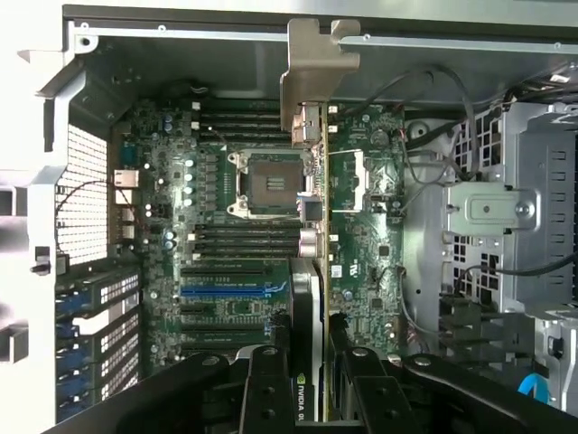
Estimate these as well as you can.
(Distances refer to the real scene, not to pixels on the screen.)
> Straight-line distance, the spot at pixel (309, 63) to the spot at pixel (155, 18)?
168 millimetres
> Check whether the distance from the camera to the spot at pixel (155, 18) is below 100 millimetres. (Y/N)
N
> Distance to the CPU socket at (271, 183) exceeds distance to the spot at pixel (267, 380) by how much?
297 millimetres
